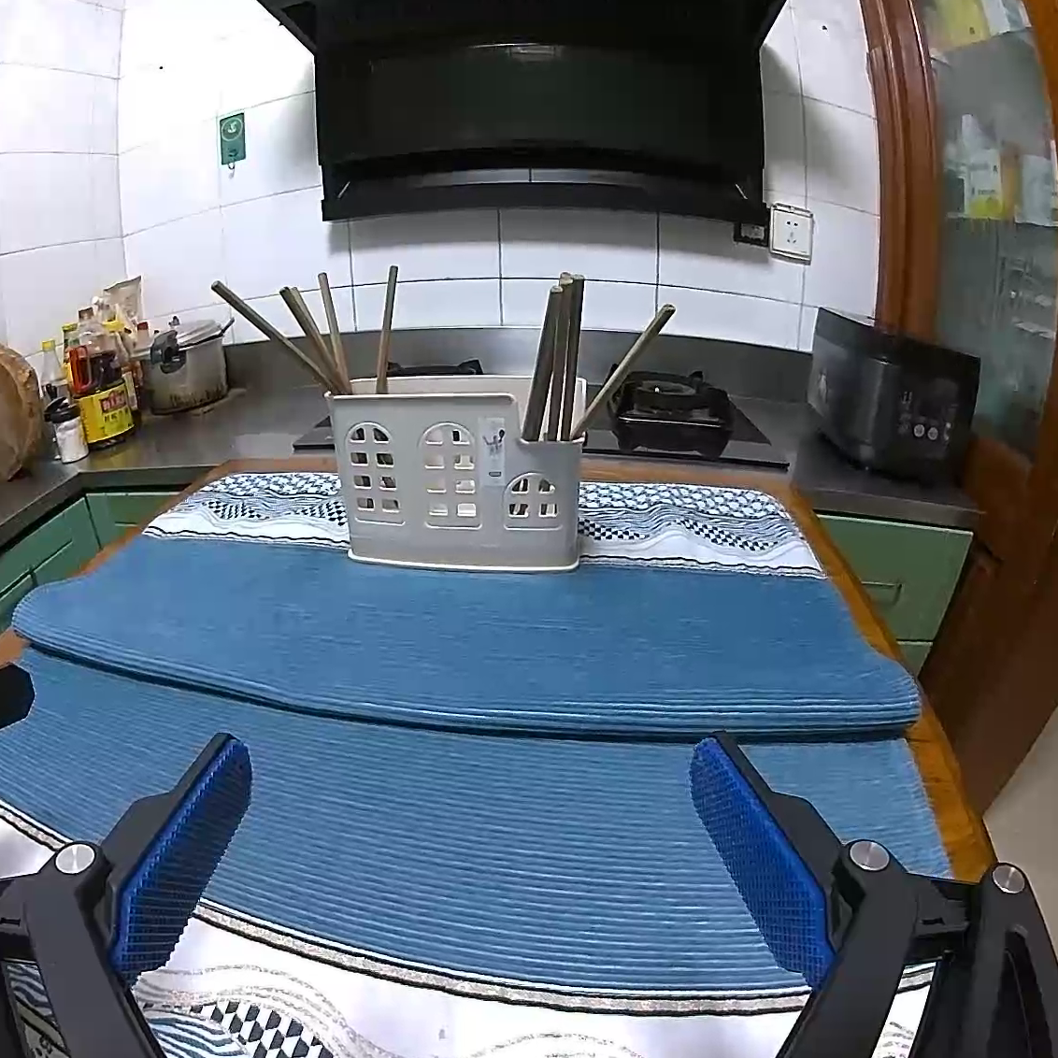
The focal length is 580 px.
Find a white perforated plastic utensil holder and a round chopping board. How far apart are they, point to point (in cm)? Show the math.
White perforated plastic utensil holder: at (439, 478), depth ≈ 42.4 cm
Round chopping board: at (3, 419), depth ≈ 80.2 cm
Difference in the image plane ≈ 89.4 cm
Depth difference = 80.2 - 42.4 = 37.8 cm
Distance = √(difference in the image plane² + depth difference²) = √(89.4² + 37.8²) = 97.1 cm
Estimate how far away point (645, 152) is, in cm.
82.0
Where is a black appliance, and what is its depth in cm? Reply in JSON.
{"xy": [891, 398], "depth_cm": 64.4}
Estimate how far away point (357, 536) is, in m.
0.47
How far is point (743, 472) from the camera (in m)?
0.73
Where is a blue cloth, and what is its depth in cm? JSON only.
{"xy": [610, 651], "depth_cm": 36.3}
